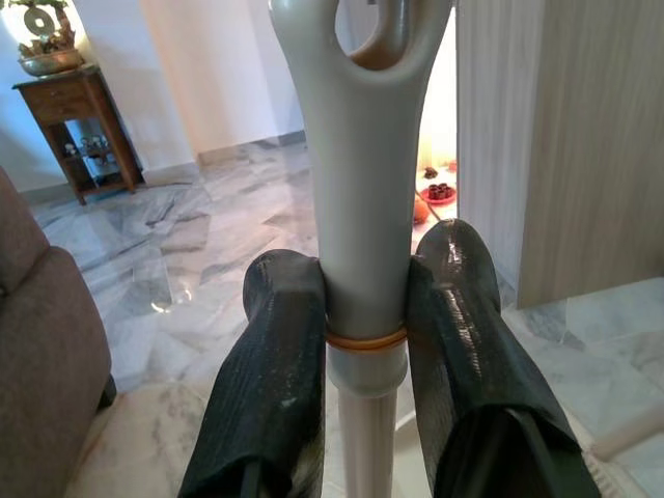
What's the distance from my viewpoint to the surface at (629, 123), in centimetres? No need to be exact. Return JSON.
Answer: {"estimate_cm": 93}
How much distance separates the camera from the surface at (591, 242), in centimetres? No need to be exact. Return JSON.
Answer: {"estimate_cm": 109}
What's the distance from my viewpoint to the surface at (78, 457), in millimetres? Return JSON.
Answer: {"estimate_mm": 918}
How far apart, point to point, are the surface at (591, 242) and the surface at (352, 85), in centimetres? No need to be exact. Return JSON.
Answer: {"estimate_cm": 121}
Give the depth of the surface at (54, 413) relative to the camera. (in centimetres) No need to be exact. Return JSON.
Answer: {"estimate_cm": 83}
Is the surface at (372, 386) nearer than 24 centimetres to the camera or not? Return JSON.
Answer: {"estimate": true}
